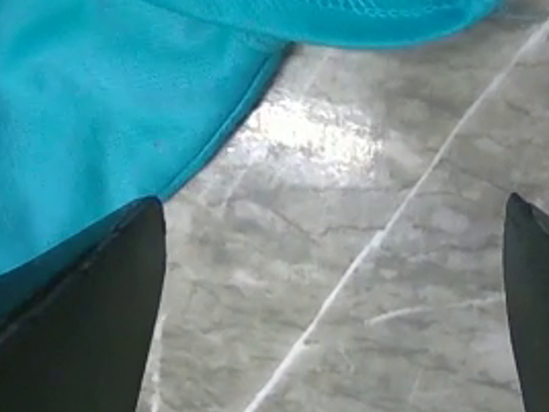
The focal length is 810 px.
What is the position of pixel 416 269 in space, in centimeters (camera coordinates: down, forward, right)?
(1.7, 22.1, 3.9)

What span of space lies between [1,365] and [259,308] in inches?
6.16

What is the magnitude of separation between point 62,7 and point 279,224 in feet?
0.281

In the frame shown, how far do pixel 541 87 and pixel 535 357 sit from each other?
0.318 feet

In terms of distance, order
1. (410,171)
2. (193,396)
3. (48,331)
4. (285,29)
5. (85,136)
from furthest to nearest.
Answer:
(193,396), (85,136), (410,171), (285,29), (48,331)

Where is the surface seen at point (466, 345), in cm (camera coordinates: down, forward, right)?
(3.8, 22.2, 5.3)

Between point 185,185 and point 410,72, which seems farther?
point 185,185

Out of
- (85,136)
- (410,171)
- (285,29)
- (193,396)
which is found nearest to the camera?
(285,29)

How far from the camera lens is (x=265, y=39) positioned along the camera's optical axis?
0.663ft

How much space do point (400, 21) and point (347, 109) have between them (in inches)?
1.37

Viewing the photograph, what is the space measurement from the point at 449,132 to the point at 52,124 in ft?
0.370

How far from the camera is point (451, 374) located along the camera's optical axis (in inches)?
8.90

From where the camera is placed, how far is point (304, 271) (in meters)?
0.233

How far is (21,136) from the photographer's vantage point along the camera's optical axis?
0.238 metres

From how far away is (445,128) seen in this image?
0.677 feet

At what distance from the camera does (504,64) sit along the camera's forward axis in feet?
0.643

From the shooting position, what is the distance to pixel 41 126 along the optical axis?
237 millimetres

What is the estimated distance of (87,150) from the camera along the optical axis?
0.236 metres

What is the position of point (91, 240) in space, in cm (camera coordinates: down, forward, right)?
(0.5, 12.3, -2.7)

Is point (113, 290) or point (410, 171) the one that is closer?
point (113, 290)

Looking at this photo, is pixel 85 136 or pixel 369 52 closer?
pixel 369 52

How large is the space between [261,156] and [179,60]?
35 millimetres

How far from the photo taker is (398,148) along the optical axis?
21.2 centimetres
